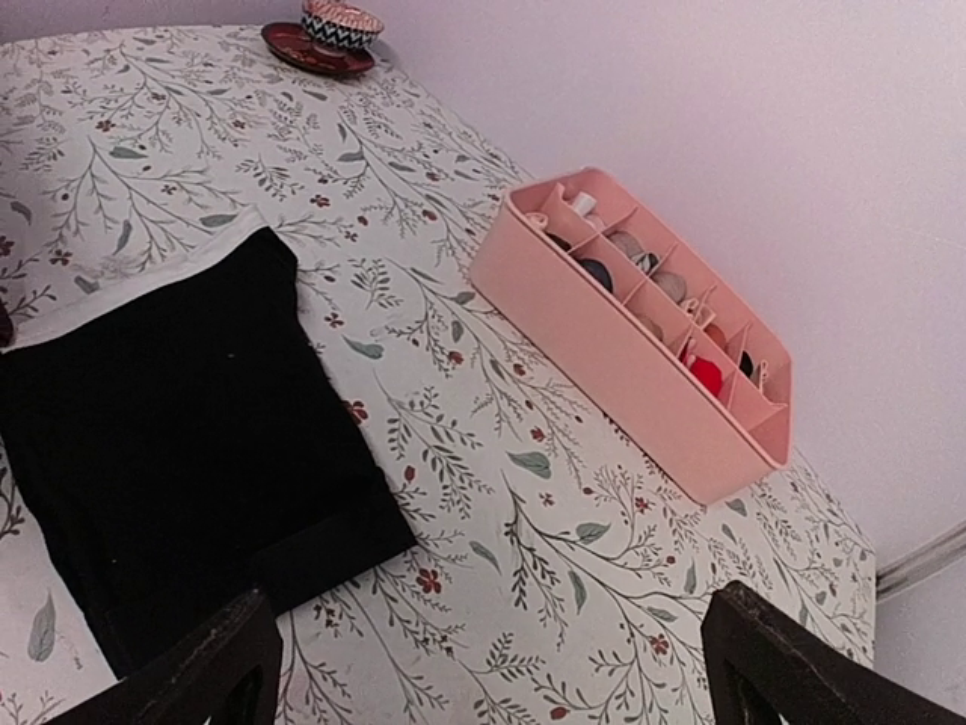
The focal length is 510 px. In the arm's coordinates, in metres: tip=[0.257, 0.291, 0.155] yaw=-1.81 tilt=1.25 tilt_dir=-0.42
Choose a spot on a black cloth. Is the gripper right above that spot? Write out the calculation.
Black cloth: pixel (192, 464)
Going straight down, the gripper lands at: (334, 685)
Gap right in the picture ≈ -0.084 m
Gap up in the picture ≈ 0.081 m
Picture right, in the arm's axes = (cos(yaw), sin(yaw)) = (cos(-1.81), sin(-1.81)) = (-0.237, -0.972)
Picture up, in the arm's axes = (-sin(yaw), cos(yaw)) = (0.972, -0.237)
Move = gap right × picture right + gap up × picture up = -0.084 × (-0.237, -0.972) + 0.081 × (0.972, -0.237) = (0.099, 0.062) m
Goal = tip + move = (0.257, 0.291) + (0.099, 0.062) = (0.356, 0.353) m
Length of the move = √(0.099² + 0.062²) = 0.117 m
Lined up (within 0.02 m)? 0.117 ≥ 0.02, so no
